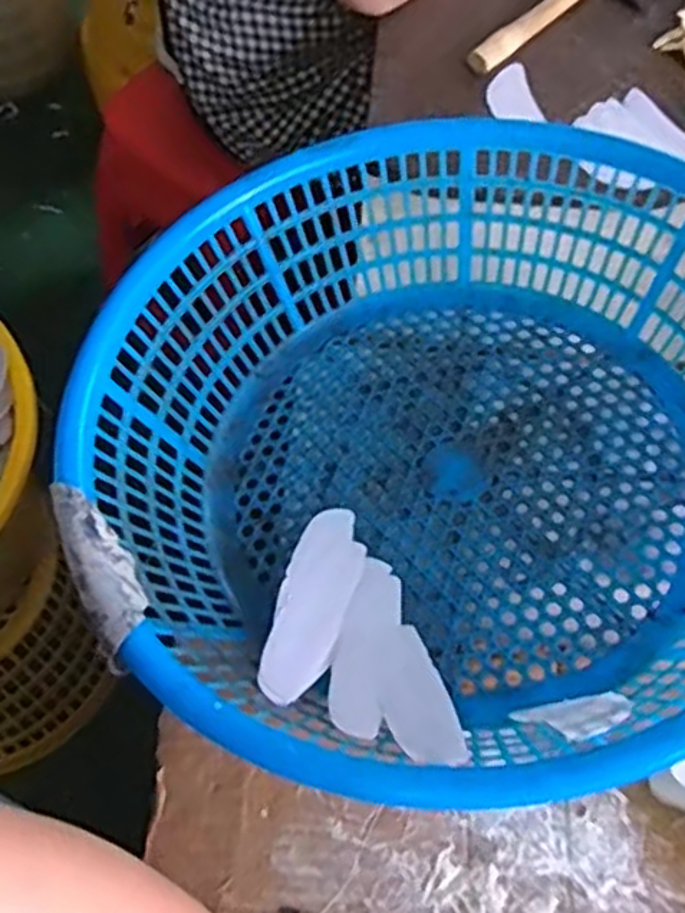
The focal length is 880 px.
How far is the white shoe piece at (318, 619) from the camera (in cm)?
61.1
